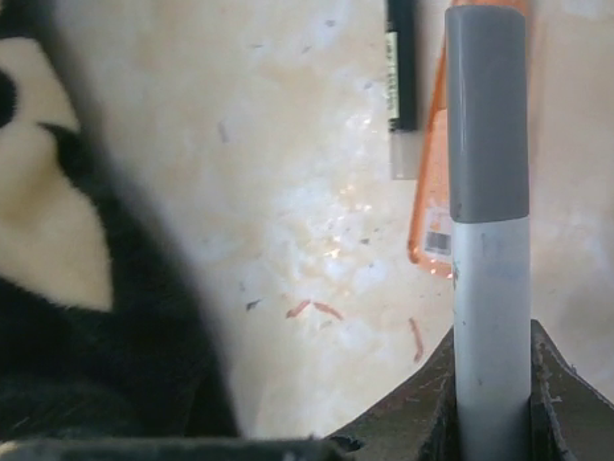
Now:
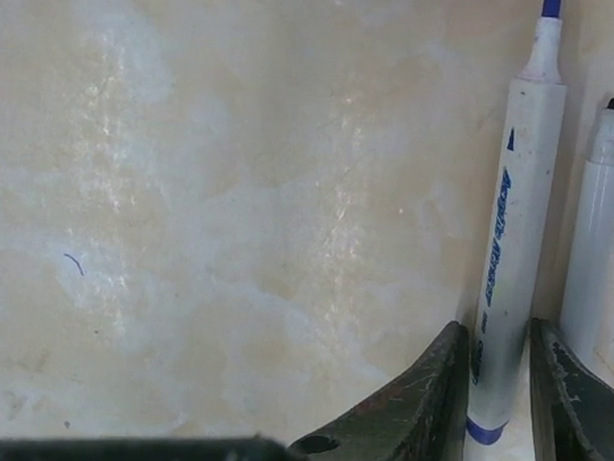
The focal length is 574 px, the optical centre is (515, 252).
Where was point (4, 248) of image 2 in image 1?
out of view
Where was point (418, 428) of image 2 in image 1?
on the gripper
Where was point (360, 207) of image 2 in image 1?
out of view
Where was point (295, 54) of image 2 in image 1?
out of view
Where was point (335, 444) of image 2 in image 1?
on the gripper
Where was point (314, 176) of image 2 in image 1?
out of view
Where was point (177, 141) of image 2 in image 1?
out of view
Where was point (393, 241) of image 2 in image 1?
out of view
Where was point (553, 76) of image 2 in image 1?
out of view
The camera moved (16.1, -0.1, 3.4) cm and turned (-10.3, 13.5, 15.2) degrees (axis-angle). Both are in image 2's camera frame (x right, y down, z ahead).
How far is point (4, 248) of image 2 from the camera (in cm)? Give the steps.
Same point in image 1: out of view, so can't triangulate
Estimated depth ≈ 14.3 cm
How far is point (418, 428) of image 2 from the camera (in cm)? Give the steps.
Same point in image 1: it moves with the camera, so can't triangulate
Estimated depth ≈ 8.1 cm
